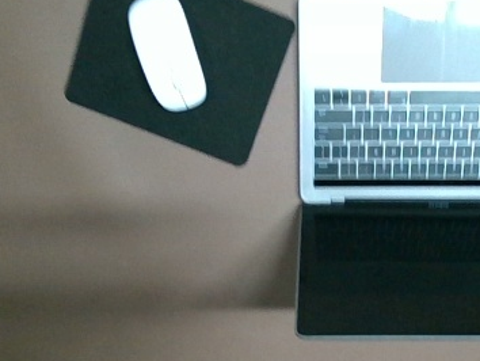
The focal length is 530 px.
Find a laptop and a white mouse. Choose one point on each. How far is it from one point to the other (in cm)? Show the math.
Laptop: pixel (445, 102), depth ≈ 54.6 cm
White mouse: pixel (162, 37), depth ≈ 52.3 cm
Gap across the image ≈ 29.5 cm
Depth gap = 54.6 - 52.3 = 2.3 cm
Straight-line distance = √(gap across the image² + depth gap²) = √(29.5² + 2.3²) = 29.6 cm
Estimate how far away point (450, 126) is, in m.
0.55
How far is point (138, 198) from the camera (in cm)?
58.8
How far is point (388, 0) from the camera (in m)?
0.52
